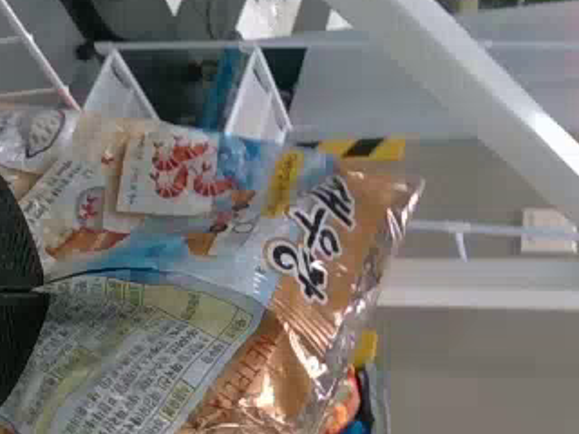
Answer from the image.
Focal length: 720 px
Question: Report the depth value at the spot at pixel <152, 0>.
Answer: I'd estimate 90.2 in.

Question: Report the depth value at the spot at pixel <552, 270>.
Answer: I'd estimate 11.1 in.

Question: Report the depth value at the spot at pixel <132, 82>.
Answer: I'd estimate 79.6 in.

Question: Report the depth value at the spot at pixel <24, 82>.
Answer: I'd estimate 69.7 in.

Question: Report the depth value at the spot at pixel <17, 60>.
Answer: I'd estimate 68.8 in.

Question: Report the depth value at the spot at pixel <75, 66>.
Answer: I'd estimate 77.0 in.

